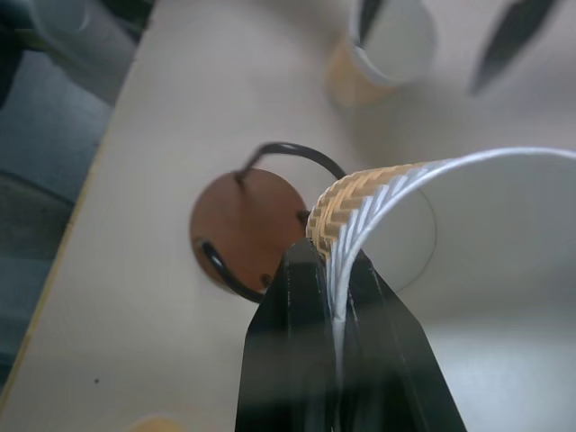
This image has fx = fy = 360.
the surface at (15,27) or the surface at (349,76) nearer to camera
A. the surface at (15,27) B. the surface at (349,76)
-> B
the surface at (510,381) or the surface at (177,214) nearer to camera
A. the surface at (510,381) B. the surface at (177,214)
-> A
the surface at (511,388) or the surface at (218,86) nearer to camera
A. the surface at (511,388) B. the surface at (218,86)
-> A
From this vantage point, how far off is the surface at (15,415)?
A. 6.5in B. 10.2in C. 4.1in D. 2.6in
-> B
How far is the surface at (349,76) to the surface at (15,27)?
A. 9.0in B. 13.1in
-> B
